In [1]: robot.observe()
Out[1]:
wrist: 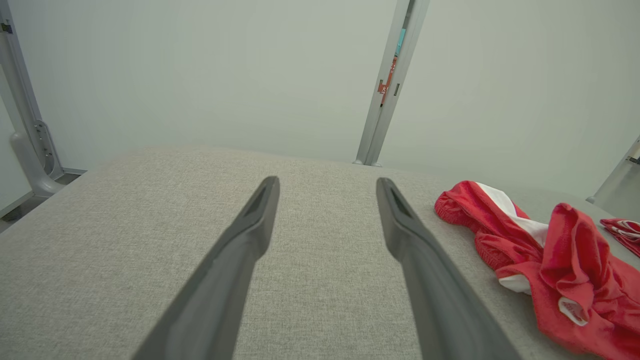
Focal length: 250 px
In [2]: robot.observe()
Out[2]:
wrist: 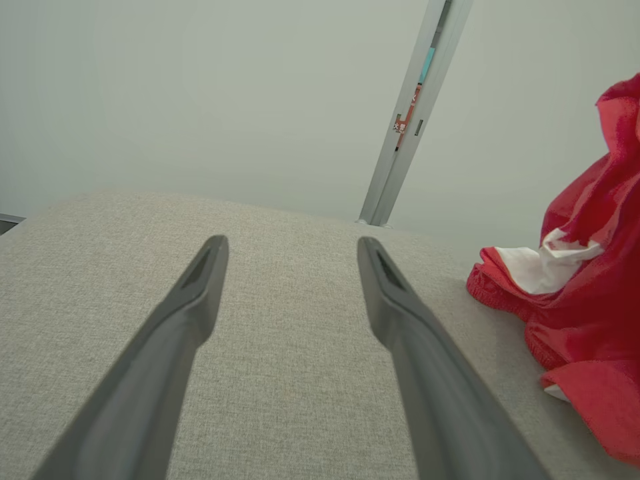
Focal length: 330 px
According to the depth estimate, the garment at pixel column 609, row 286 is 271 mm from the camera.
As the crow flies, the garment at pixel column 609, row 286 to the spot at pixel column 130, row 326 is 374 mm.
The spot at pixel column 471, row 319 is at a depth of 349 mm.
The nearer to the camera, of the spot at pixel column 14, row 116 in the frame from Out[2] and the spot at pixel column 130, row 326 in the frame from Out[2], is the spot at pixel column 130, row 326 in the frame from Out[2].
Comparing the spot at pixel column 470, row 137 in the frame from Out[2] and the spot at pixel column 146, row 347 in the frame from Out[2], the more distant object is the spot at pixel column 470, row 137 in the frame from Out[2].
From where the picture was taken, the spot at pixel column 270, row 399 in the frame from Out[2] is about 223 mm away.
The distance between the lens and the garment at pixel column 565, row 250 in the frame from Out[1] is 222 mm.
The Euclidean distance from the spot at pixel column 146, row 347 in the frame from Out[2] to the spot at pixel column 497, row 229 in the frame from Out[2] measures 954 mm.
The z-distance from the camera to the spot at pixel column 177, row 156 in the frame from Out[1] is 405 mm.
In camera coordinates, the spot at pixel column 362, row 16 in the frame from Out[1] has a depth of 617 mm.
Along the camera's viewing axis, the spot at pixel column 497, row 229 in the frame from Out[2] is 883 mm out.
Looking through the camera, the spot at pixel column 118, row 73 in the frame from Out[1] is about 650 mm away.
